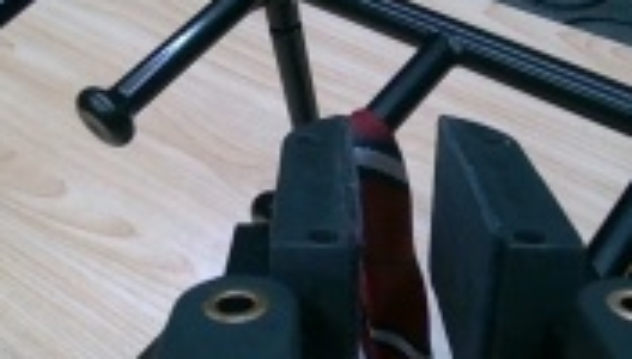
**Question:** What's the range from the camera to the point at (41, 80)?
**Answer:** Around 17.5 inches

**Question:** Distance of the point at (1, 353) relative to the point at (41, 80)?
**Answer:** Around 6.8 inches

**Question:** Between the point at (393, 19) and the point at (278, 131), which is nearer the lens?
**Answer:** The point at (393, 19)

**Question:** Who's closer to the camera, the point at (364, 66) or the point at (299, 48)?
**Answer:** The point at (299, 48)

